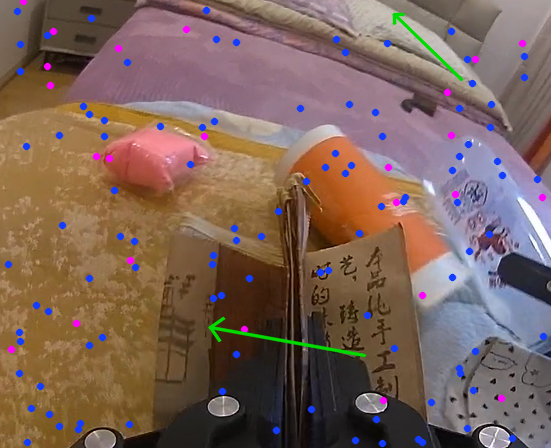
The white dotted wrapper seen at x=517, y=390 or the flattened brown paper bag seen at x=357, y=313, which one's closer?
flattened brown paper bag
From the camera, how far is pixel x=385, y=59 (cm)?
144.5
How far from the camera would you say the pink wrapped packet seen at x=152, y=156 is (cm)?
19.4
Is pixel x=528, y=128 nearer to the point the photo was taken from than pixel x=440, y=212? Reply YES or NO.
NO.
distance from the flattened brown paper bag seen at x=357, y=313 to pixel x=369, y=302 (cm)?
0.6
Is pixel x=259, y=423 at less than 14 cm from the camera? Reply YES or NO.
YES.
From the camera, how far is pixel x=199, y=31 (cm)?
110.4
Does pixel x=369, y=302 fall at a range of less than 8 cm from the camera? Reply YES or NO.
NO.
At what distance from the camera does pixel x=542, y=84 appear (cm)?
199.1
